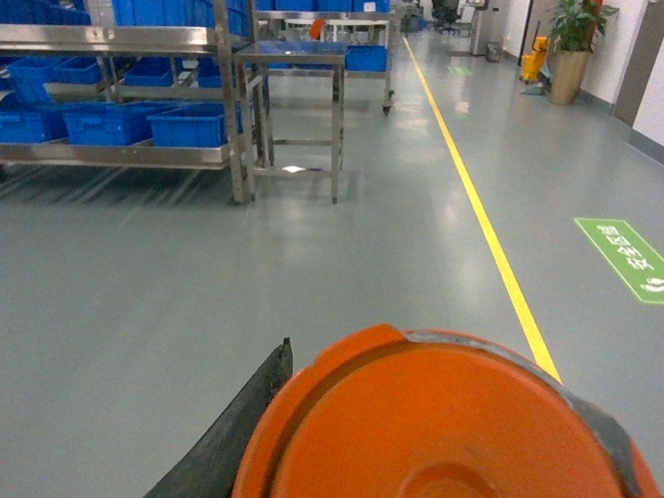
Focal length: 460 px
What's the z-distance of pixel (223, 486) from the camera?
Roughly 3 inches from the viewpoint.
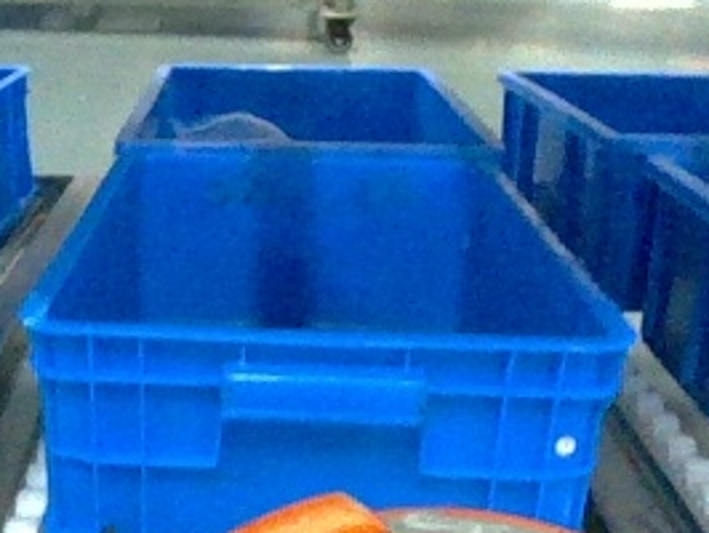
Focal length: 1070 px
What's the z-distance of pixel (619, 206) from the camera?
Roughly 40 inches from the viewpoint.
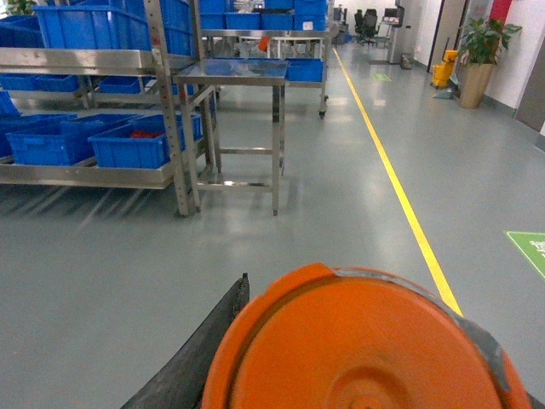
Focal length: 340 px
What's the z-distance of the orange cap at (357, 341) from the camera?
Roughly 3 inches from the viewpoint.
